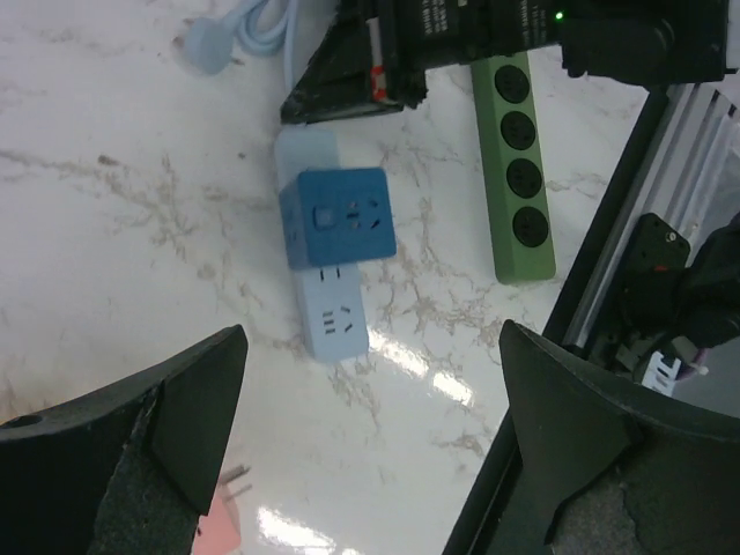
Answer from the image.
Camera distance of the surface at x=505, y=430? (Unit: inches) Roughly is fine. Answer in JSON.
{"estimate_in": 16}

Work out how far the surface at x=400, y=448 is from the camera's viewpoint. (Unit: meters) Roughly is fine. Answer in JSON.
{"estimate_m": 0.37}

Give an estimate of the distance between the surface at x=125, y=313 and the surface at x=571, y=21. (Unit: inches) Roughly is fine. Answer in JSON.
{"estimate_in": 13}

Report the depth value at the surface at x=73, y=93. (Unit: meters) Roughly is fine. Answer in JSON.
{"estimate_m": 0.33}

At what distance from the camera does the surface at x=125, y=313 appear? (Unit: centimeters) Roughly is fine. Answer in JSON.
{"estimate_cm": 32}

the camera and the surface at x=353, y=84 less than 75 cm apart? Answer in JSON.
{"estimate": true}

